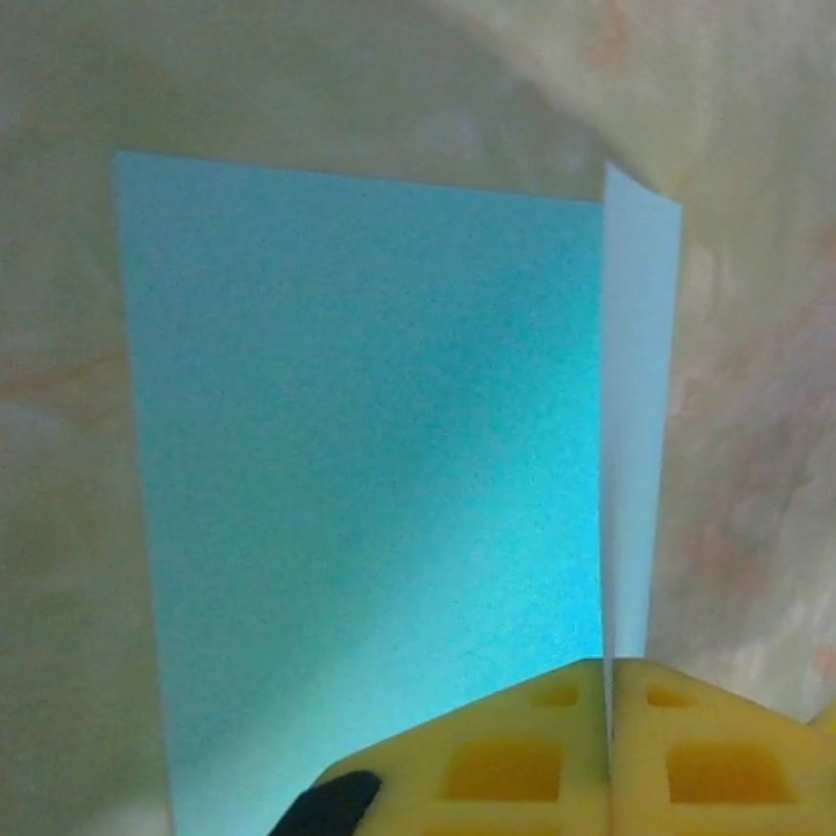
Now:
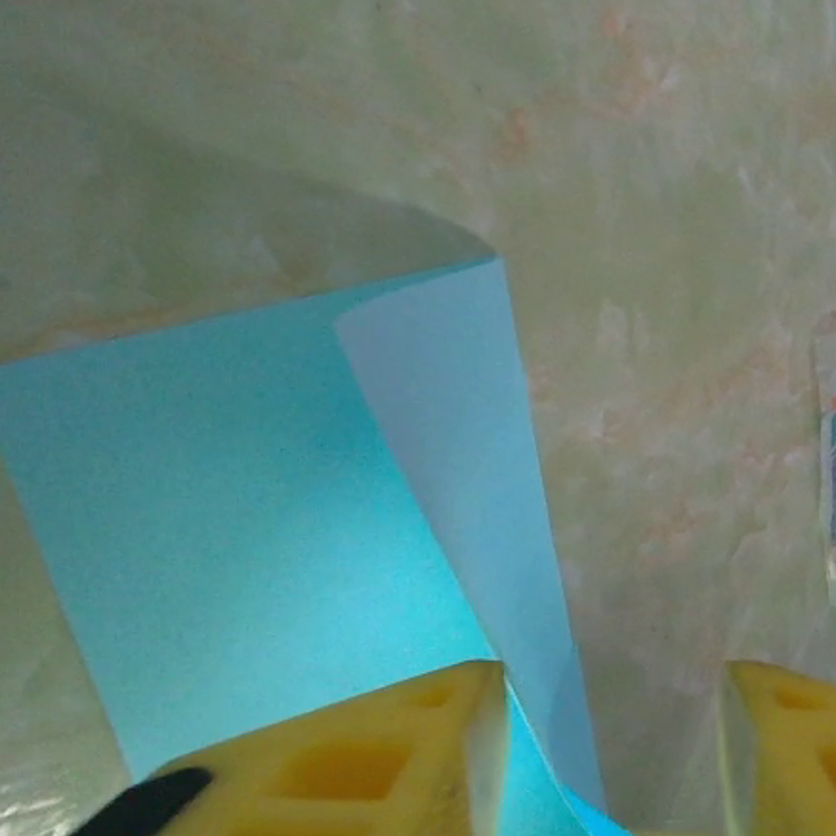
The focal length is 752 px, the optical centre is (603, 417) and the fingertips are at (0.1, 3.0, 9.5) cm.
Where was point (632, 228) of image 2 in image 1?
[728, 145]
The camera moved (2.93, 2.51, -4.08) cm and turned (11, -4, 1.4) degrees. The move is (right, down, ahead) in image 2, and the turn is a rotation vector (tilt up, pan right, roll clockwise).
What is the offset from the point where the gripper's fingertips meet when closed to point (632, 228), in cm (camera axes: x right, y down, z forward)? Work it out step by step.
Match in image 1: (728, 145)
Lens distortion: small
Corrected for the turn = (728, 145) rotated by (-11, 4, -1.4) degrees = (771, 294)
Parallax in x = 771 - 632 = 139 px
Pixels from centre = 771 - 603 = 168 px
Depth = (focal length * move right - pixels from centre * move ahead) / parallax = (752 * 2.93 - 168 * (-4.08)) / 139 = (2203.36 - (-685.44)) / 139 = 2888.8 / 139 = 20.8 cm
Right of the camera = (x - centre x) * depth / focal length = (632 - 603) * 20.8 / 752 = 0.8 cm
Down from the camera = (y - centre y) * depth / focal length = (228 - 417) * 20.8 / 752 = -5.2 cm
From the fingertips = (right, down, depth) - fingertips = (0.8, -5.2, 20.8) - (0.1, 3.0, 9.5) = (0.7, -8.2, 11.3) cm
If I closed now, would that point be between the fingertips? no
